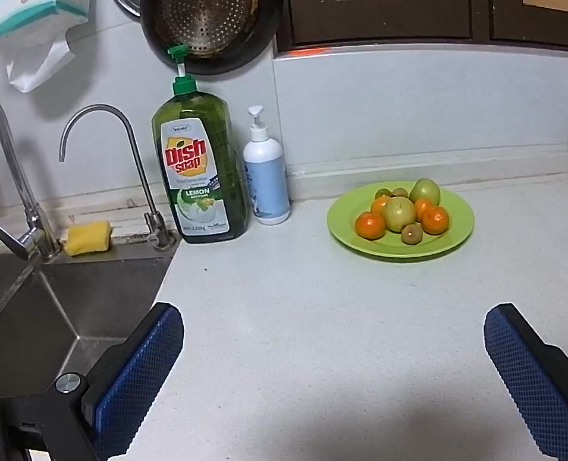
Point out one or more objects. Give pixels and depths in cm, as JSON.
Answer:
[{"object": "speckled white stone countertop", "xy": [338, 332], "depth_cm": 37.5}, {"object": "green dish-soap bottle", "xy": [201, 166], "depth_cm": 49.8}]

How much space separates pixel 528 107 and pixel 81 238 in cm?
87.7

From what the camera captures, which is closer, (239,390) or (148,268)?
(239,390)

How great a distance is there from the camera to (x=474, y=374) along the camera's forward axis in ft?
0.96

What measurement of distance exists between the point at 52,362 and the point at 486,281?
2.550 ft

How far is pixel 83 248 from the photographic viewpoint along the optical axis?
60.9 centimetres

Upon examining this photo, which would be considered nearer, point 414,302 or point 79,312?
point 414,302

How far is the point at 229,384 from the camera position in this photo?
0.34 meters

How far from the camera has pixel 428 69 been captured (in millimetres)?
531

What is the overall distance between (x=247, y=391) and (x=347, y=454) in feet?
0.37

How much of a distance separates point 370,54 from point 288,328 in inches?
16.98

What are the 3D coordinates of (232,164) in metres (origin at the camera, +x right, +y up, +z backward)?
(-0.077, 0.095, -0.526)

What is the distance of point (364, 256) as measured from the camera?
0.48m

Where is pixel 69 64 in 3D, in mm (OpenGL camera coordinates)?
(-404, 288, -536)

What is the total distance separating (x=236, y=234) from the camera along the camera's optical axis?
566 mm

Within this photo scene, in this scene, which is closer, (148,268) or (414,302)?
(414,302)

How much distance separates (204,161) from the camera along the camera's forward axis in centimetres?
49.4

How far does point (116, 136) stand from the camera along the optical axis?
0.61 m
